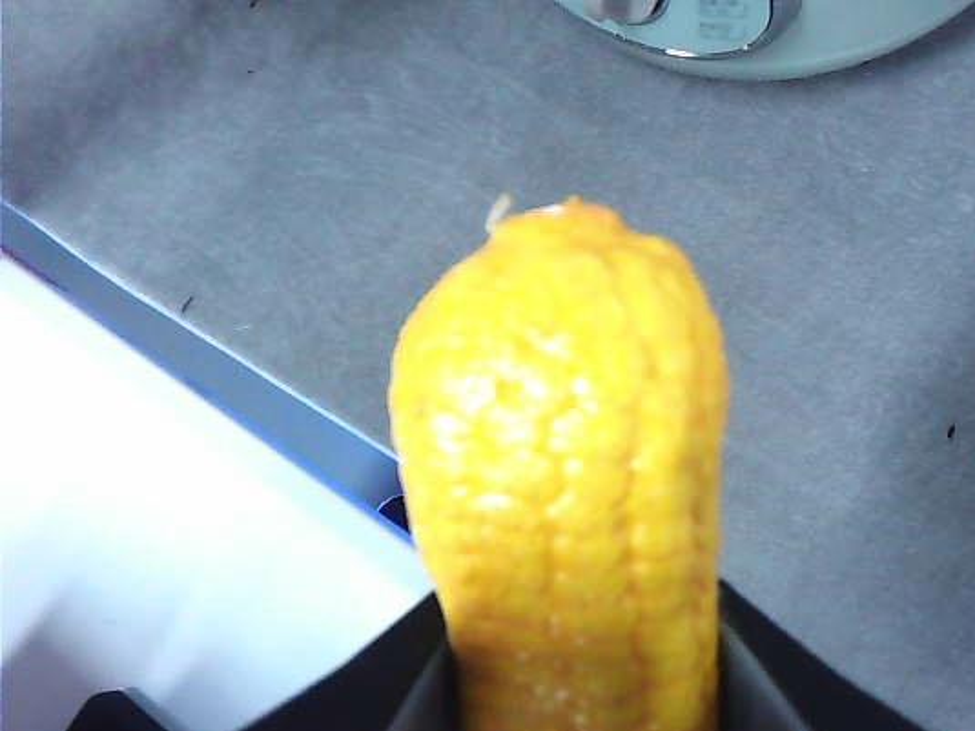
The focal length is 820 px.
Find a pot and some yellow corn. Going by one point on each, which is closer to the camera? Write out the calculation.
Pot: at (766, 37), depth ≈ 30.2 cm
Yellow corn: at (565, 529), depth ≈ 9.2 cm
Comparison: 9.2 < 30.2
Closer to the camera: yellow corn
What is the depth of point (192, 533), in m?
0.379
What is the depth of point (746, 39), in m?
0.302
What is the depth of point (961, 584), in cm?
31.9
